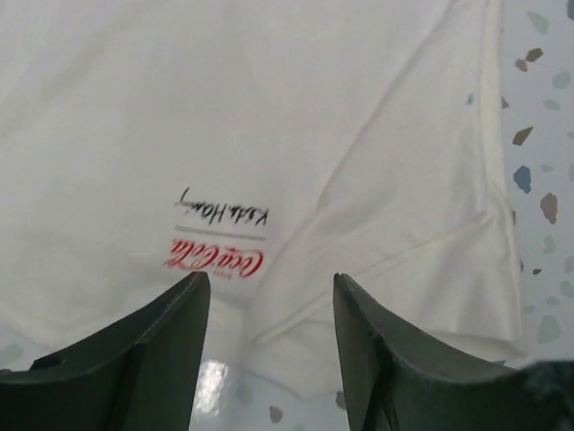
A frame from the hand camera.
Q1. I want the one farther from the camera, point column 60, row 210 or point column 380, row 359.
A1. Point column 60, row 210.

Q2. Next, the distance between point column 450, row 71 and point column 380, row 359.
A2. 263mm.

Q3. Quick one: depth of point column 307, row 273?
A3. 268mm.

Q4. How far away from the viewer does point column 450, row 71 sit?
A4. 283mm.

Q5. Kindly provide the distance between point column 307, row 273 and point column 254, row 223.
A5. 49mm.

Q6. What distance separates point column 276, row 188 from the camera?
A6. 274mm.

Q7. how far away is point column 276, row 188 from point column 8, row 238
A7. 185mm.

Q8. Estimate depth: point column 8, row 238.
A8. 272mm.

